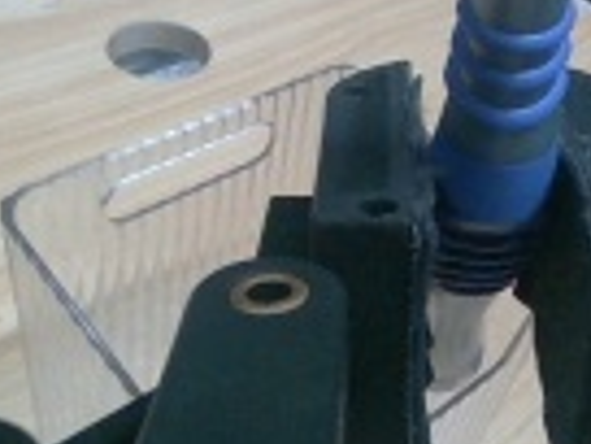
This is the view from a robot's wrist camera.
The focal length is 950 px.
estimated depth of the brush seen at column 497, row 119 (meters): 0.084
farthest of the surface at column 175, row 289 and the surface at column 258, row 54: surface at column 258, row 54
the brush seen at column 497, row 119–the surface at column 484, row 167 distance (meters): 0.006
